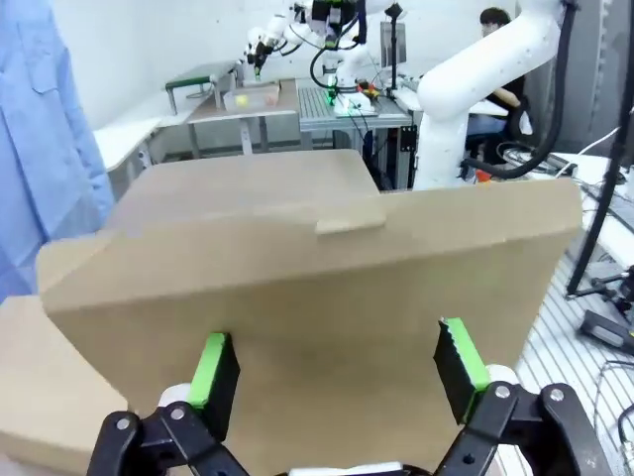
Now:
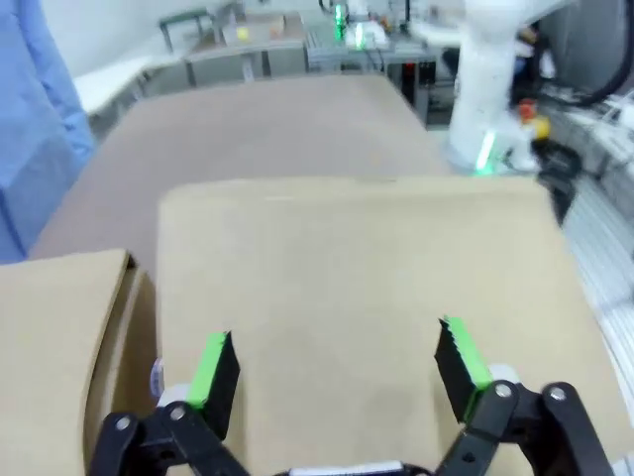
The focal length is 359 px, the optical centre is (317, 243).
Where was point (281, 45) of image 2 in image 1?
[277, 111]
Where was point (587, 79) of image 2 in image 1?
[568, 132]
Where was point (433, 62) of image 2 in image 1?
[414, 126]
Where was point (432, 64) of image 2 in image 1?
[414, 128]
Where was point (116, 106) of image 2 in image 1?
[127, 163]
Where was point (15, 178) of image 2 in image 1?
[56, 226]
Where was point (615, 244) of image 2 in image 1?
[559, 287]
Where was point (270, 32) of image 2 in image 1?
[267, 99]
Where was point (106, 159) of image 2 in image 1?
[126, 216]
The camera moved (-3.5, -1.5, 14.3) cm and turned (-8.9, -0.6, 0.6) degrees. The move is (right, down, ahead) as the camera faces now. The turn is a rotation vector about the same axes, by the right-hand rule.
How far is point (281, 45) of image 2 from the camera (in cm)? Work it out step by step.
Same point in image 1: (277, 111)
Lens distortion: too large to triangulate
Depth ~ 145.9 cm
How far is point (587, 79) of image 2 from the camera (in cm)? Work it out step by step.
Same point in image 1: (568, 132)
Lens distortion: too large to triangulate
Depth ~ 217.2 cm
